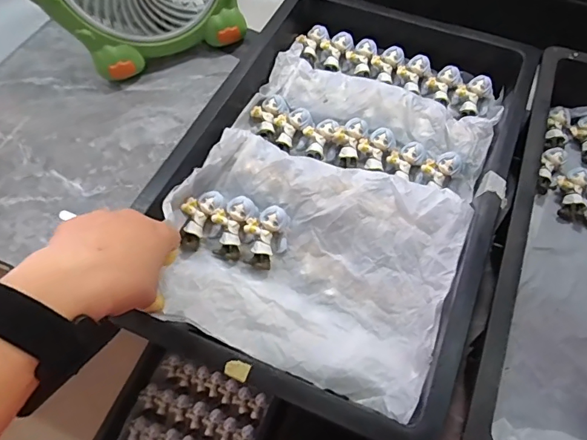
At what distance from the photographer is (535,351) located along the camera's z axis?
380mm

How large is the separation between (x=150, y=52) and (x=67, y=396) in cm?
111.6

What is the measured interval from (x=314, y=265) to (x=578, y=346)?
262 mm

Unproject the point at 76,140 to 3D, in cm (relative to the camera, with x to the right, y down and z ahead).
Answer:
(-26.4, -10.0, 56.6)

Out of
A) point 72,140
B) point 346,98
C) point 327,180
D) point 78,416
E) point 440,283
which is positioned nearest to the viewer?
point 440,283

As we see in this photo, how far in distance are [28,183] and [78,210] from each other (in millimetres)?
78

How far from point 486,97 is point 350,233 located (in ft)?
0.820

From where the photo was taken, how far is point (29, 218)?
517 mm

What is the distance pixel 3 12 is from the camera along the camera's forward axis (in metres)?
0.673

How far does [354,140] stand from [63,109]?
0.390m

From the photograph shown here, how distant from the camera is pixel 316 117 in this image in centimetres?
50.0

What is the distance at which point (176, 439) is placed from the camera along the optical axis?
91.1cm

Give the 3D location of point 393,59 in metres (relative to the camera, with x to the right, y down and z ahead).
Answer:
(0.127, -0.201, 0.517)

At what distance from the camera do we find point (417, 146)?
0.451 m

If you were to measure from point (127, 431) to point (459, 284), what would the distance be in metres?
0.837

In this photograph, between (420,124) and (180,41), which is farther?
(180,41)

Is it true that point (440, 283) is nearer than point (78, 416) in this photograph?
Yes

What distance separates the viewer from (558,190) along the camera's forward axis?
448mm

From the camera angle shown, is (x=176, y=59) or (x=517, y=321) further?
(x=176, y=59)

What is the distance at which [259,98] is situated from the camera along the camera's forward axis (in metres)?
0.506

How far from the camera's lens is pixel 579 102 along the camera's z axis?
0.464 meters

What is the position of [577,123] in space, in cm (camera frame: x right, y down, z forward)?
(34.0, -11.5, 46.9)

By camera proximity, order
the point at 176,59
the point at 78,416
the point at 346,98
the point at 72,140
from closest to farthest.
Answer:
the point at 346,98 < the point at 72,140 < the point at 176,59 < the point at 78,416
